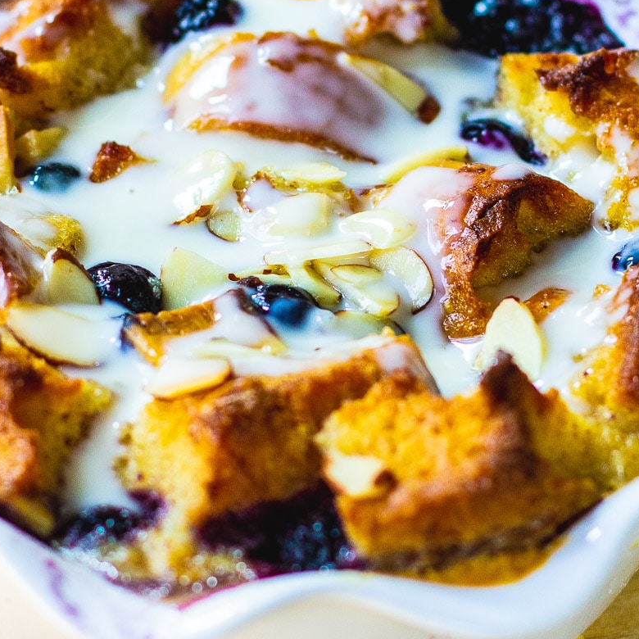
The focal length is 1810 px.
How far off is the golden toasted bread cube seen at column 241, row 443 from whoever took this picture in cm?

21.9

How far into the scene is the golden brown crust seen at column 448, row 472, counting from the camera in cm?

21.8

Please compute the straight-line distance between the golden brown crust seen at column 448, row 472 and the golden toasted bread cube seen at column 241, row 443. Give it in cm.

2.5

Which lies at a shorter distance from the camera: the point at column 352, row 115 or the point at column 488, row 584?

point at column 488, row 584

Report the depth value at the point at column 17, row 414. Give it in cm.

22.3

